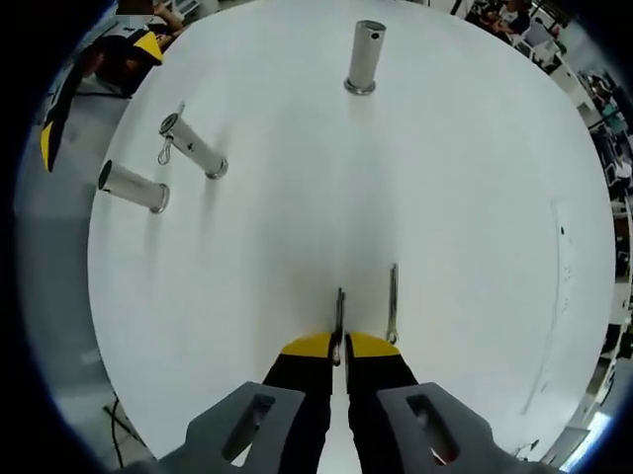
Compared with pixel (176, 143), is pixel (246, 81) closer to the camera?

nope

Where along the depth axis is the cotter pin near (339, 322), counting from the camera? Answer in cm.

12.2 cm

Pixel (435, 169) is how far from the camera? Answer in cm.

13.3 cm

